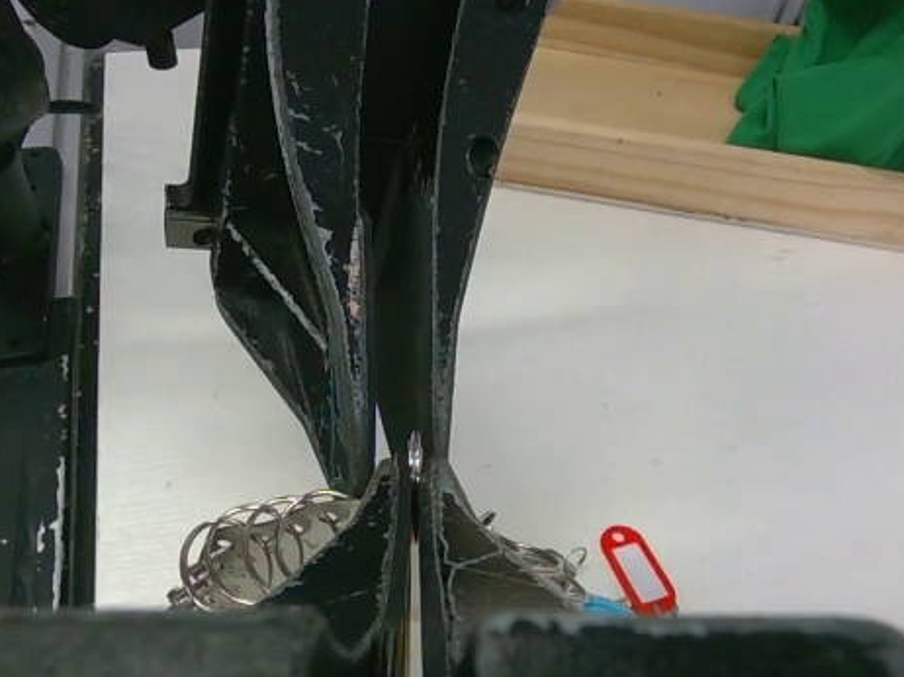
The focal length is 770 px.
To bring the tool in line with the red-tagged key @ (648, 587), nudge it right.
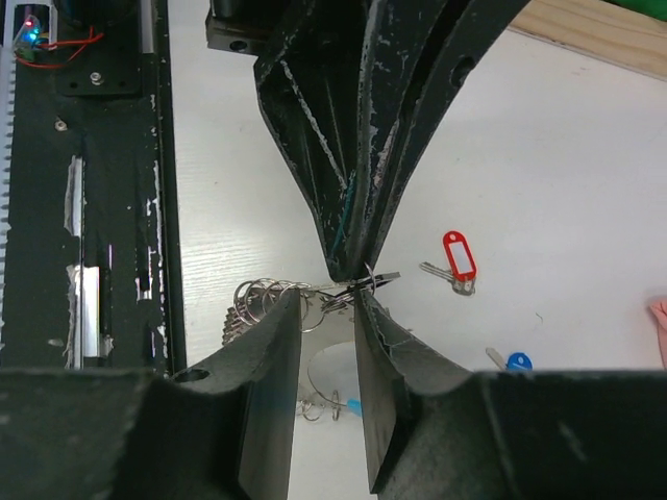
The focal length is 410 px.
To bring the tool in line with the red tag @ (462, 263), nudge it right.
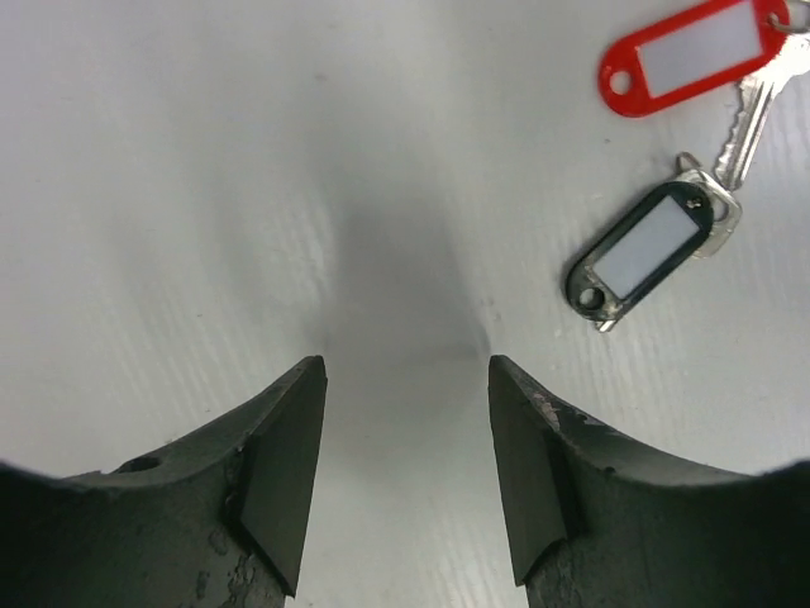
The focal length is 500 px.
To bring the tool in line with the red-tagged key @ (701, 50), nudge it right.
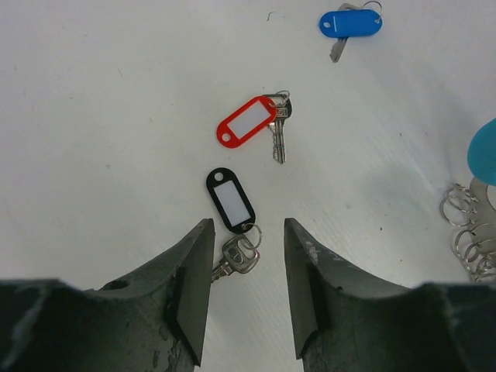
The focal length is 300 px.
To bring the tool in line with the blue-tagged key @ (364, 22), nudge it right.
